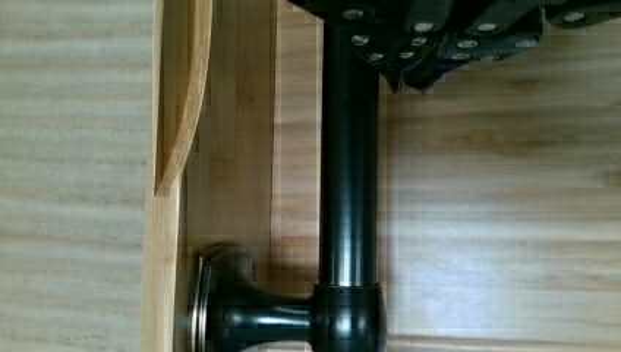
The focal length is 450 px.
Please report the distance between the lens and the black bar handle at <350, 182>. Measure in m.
0.162 m

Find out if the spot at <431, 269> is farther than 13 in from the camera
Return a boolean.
false

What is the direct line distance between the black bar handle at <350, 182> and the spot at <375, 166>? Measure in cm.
1.3 cm

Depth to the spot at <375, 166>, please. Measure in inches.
6.6 in

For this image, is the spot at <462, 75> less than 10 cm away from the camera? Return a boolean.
false

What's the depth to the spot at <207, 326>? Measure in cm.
15.2 cm

